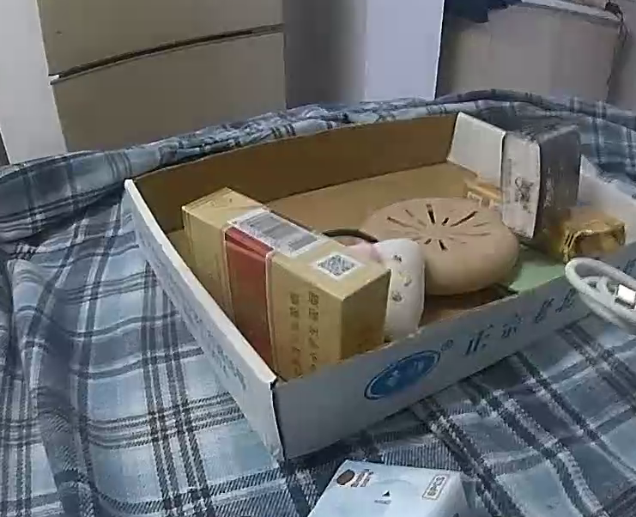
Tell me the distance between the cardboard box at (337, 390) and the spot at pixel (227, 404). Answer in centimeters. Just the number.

6.0

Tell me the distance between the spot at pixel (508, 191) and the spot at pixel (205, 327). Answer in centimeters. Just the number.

15.2

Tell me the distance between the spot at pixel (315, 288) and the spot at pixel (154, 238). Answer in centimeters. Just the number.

9.8

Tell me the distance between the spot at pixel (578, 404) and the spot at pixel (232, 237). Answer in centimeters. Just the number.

15.1

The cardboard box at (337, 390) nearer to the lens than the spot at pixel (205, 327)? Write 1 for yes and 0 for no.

1

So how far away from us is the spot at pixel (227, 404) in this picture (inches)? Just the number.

7.8

